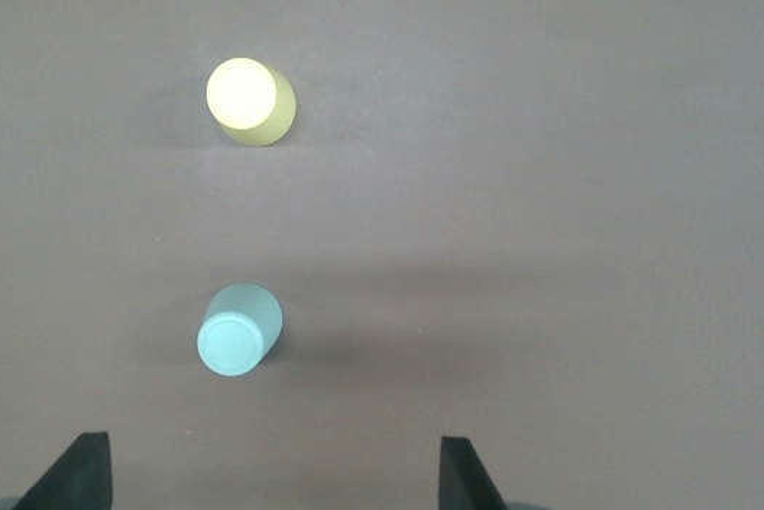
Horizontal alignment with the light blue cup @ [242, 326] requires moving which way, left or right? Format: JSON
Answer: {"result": "left"}
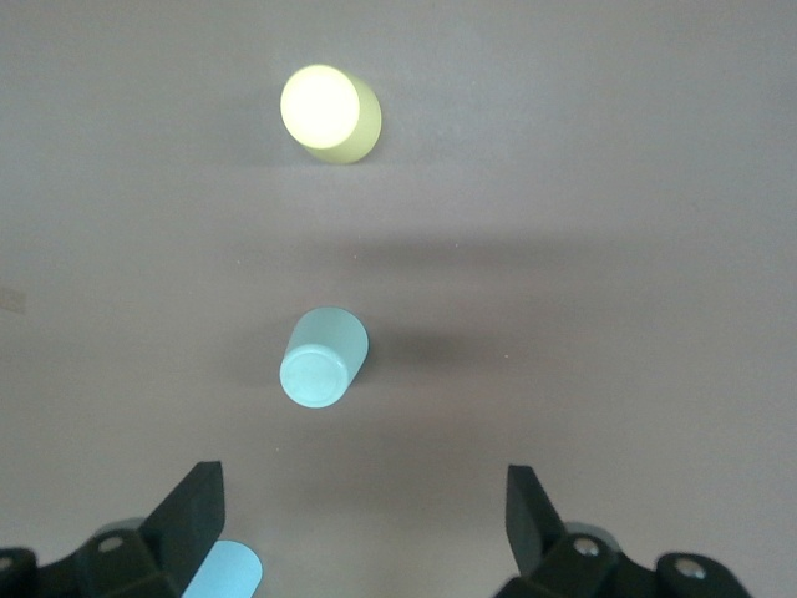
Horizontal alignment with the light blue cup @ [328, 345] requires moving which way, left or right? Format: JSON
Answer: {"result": "left"}
